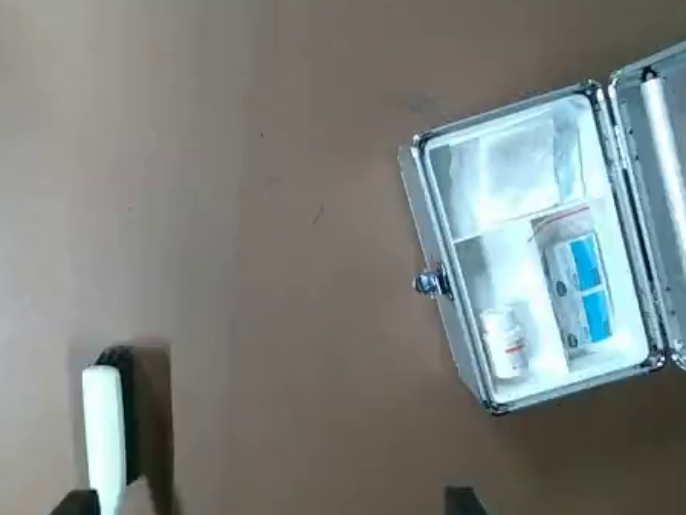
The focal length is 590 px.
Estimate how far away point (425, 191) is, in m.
0.476
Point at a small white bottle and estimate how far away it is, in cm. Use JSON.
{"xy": [503, 330], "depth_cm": 50.4}
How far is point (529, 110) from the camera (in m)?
0.471
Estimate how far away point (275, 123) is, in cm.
59.2
